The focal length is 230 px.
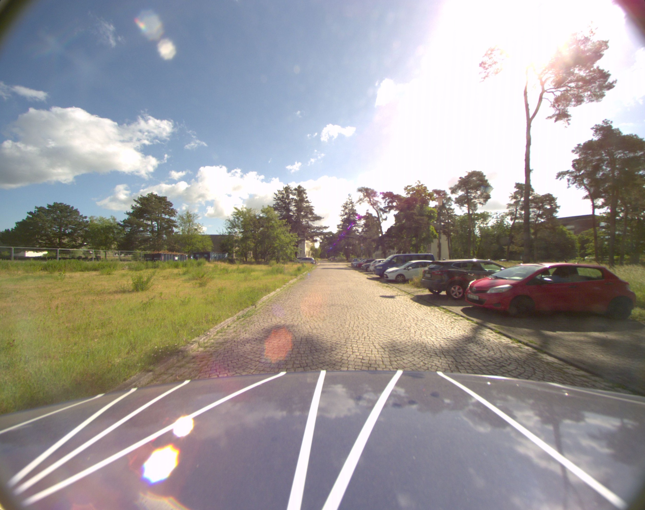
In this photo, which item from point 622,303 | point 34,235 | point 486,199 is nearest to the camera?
point 622,303

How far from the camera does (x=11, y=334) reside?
446 centimetres

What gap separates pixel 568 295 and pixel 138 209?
77.0 m

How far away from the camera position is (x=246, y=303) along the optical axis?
7.45 metres

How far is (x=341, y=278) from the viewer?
18.6 meters

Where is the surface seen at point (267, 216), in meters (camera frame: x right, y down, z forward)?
(-9.24, -6.85, 37.41)

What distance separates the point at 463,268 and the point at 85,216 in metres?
101

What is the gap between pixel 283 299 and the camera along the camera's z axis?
9.16 meters

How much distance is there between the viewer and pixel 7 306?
23.1 feet

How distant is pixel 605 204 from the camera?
35601 mm

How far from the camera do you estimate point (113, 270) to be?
15.2 meters

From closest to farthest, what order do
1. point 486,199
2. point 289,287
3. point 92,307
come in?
point 92,307 < point 289,287 < point 486,199

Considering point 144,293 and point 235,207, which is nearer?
point 144,293

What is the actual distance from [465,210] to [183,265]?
67.8 m

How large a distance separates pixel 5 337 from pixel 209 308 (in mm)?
3731

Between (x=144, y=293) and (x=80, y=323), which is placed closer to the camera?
(x=80, y=323)

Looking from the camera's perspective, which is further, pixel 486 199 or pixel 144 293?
pixel 486 199

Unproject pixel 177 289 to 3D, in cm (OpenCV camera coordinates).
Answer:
(-712, 156, 1101)

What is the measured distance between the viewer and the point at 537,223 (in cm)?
5352

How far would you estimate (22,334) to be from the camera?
175 inches

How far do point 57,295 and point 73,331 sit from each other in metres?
6.69

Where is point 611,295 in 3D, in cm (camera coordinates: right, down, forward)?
(759, 100, 598)

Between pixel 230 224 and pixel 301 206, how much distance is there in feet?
77.6
